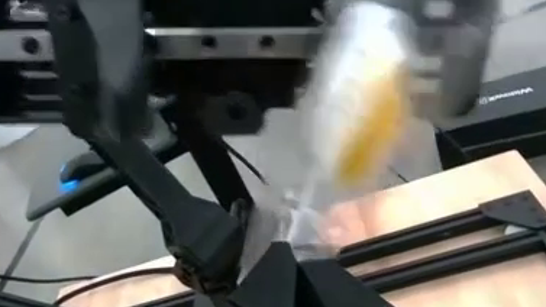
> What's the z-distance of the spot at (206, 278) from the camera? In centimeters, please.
Approximately 54.4 cm
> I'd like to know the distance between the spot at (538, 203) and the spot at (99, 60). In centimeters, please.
Approximately 54.8 cm
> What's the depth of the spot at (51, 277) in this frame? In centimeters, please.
Approximately 228.4 cm
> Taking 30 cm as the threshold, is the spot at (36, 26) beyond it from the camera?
No
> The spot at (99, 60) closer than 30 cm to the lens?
Yes
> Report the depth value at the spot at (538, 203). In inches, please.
Approximately 21.7 in
